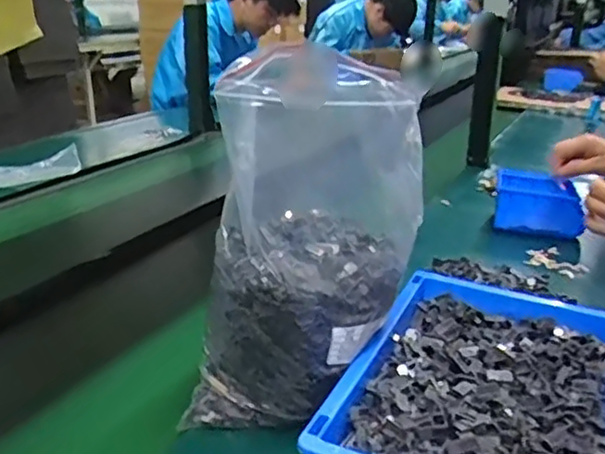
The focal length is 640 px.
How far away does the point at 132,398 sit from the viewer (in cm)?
56.4

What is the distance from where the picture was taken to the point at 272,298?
47.2 centimetres

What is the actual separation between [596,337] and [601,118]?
1595 mm

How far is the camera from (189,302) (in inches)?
23.80

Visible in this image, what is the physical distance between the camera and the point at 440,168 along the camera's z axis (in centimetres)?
129.8

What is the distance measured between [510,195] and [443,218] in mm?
144

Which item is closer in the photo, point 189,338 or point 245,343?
point 245,343

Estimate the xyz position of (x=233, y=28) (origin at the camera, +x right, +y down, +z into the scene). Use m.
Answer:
(-0.235, -0.682, 2.196)

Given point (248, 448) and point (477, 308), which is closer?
point (248, 448)

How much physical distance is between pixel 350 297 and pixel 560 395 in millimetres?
196

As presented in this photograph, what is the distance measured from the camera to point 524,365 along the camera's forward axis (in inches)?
22.18

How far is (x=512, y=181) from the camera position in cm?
102.6

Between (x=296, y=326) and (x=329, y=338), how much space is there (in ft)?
0.099

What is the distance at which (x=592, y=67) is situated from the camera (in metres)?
2.266

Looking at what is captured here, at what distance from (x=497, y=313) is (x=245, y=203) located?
0.980 feet

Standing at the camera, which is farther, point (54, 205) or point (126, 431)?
point (54, 205)

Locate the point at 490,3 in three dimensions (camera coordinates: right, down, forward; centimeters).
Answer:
(40.0, -47.6, 136.2)

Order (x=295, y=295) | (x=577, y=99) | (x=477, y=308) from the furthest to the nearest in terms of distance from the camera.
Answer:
(x=577, y=99) → (x=477, y=308) → (x=295, y=295)

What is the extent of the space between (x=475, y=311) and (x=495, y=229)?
1.435ft

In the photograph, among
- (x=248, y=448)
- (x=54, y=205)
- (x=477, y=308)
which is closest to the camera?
(x=248, y=448)

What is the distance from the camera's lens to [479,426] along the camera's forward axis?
48.7 cm

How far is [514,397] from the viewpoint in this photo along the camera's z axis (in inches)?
20.55

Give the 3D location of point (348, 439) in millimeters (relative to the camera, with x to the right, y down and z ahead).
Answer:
(34, 157, 474)
